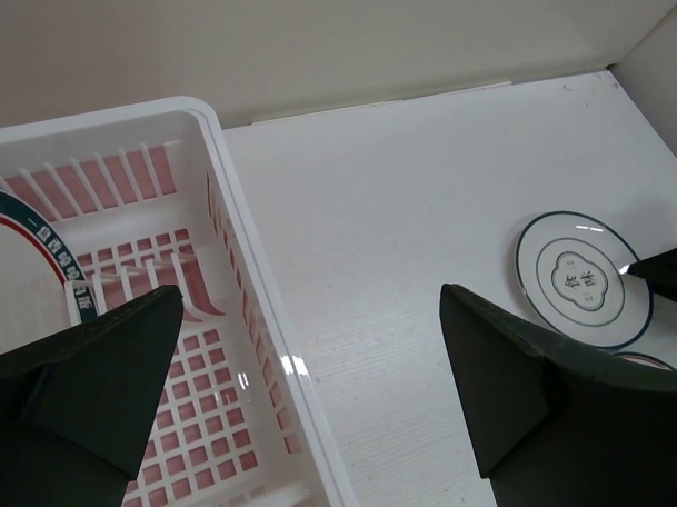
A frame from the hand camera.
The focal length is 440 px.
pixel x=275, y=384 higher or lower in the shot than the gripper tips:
lower
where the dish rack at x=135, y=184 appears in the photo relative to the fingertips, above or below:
above
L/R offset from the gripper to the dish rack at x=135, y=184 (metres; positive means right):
-0.180
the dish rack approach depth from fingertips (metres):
0.236
